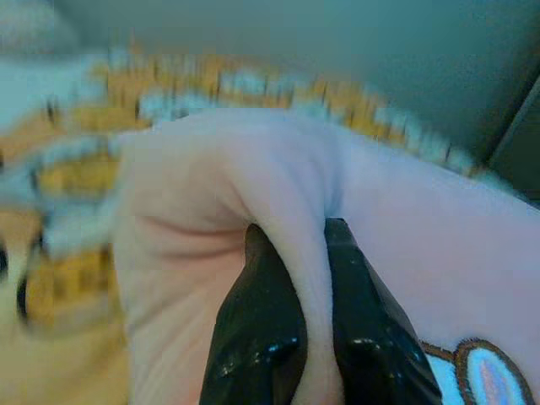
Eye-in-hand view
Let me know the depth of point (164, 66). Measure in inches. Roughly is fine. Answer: 36in.
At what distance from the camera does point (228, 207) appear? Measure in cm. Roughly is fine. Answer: 9cm.
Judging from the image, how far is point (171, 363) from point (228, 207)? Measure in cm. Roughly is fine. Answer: 6cm.
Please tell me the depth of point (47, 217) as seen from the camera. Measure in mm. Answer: 381mm.
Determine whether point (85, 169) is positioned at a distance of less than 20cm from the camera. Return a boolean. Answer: False
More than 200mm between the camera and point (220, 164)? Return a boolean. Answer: False
